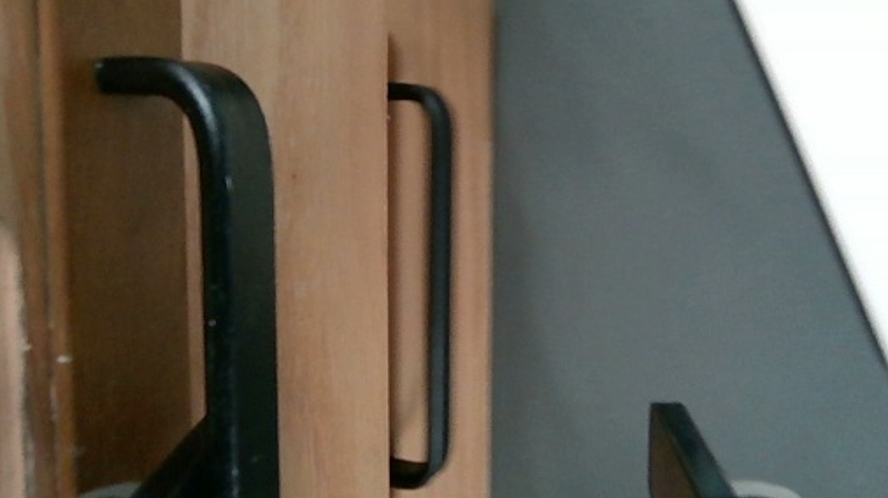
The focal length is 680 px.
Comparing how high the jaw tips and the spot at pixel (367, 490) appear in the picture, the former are higher.
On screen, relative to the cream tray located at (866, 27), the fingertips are lower.
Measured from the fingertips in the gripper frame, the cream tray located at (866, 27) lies 0.187 meters right, 0.106 meters up and 0.176 meters forward.
